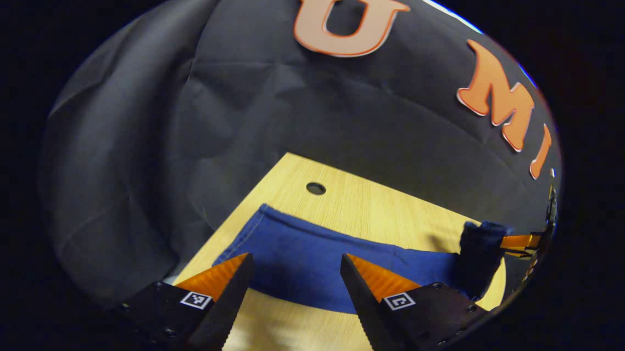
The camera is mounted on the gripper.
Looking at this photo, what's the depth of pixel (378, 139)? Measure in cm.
48.1 cm.

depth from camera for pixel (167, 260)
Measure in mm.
553 mm.

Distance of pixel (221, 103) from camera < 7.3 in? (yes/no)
No.

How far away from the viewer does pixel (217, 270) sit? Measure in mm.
95 mm.

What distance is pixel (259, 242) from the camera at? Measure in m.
0.281 m.

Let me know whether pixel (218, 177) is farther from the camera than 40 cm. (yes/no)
Yes.

